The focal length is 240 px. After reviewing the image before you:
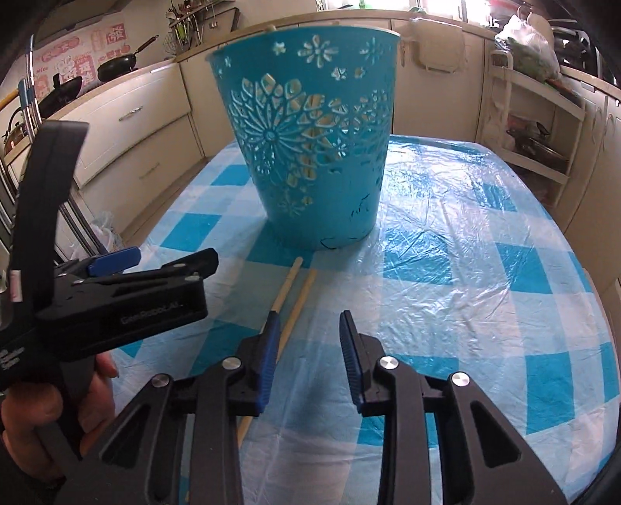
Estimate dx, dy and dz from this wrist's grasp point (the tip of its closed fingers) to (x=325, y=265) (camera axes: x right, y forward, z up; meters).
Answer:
(0.010, 0.050, 0.033)

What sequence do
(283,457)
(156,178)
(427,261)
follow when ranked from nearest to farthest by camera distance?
1. (283,457)
2. (427,261)
3. (156,178)

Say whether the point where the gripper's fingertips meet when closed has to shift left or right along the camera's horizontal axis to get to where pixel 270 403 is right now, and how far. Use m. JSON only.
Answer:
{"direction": "left", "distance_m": 0.023}

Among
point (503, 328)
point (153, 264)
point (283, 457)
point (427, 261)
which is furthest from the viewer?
point (153, 264)

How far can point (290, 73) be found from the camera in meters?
0.086

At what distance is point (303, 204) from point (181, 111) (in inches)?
52.74

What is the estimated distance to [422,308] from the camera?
0.145 meters

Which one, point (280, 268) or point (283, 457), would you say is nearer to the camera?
point (283, 457)

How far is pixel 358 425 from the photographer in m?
0.102

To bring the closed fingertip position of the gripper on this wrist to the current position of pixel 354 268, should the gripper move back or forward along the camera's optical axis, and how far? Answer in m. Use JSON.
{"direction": "forward", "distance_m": 0.046}

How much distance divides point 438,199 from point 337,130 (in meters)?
0.161

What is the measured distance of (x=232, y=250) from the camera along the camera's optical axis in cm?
20.2

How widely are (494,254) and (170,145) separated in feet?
4.621

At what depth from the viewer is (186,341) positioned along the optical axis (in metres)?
0.145

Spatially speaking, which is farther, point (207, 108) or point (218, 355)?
point (207, 108)

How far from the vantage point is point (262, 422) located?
0.107 m

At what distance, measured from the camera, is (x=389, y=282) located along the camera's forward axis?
0.163 m

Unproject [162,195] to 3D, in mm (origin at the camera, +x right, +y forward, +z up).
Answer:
(-812, 1101, 359)

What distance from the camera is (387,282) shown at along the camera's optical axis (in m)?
0.163

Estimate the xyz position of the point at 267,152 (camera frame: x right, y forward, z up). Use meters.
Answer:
(-0.025, 0.129, 0.064)

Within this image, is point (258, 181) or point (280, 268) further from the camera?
point (280, 268)

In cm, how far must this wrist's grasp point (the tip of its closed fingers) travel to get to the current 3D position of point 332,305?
3.1

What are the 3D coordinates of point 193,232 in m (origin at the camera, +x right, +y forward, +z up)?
(-0.121, 0.226, 0.030)

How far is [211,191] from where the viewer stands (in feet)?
0.904

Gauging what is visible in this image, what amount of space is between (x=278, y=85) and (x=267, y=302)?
0.135 metres

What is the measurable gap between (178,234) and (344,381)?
0.705 ft

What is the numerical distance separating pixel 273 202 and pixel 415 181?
0.172m
